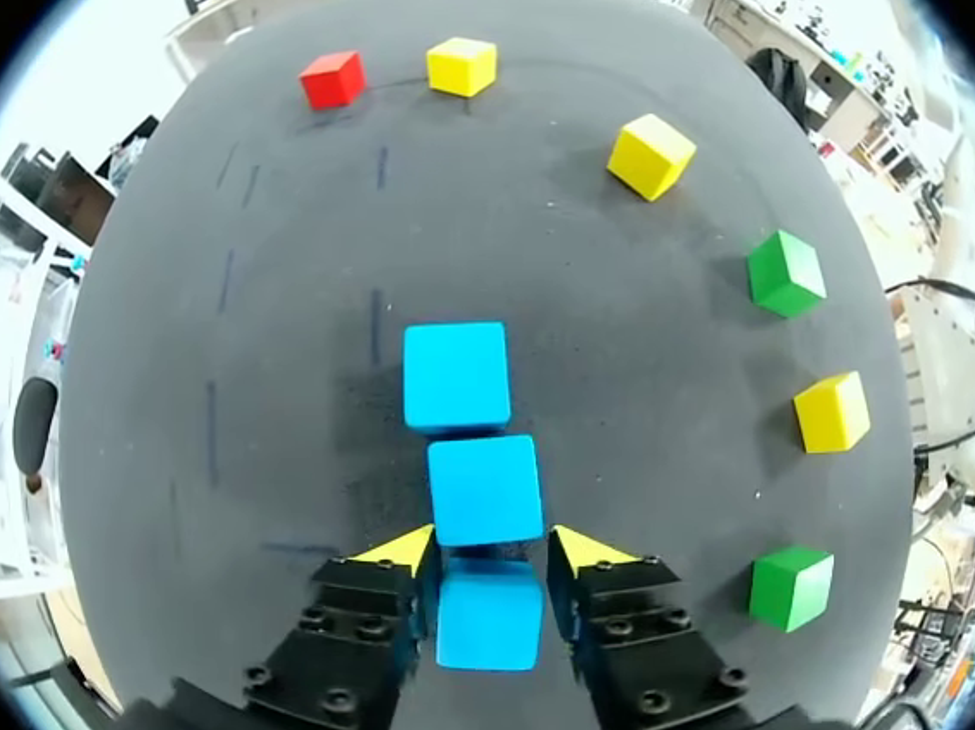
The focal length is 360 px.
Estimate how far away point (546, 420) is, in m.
0.131
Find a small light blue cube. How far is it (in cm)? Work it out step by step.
Location: (486, 501)
Endpoints: (433, 496), (537, 485)
Size in pixels = √((537 − 433)² + (496 − 485)²) = 105 px
Physical size ≈ 2.9 cm
Depth = focal length × physical size / size in pixels = 360 × 2.9 / 105 = 9.9 cm
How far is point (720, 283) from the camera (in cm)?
14.5
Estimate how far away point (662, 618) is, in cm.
5.8
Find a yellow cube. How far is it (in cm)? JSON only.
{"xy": [652, 154], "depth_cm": 12.6}
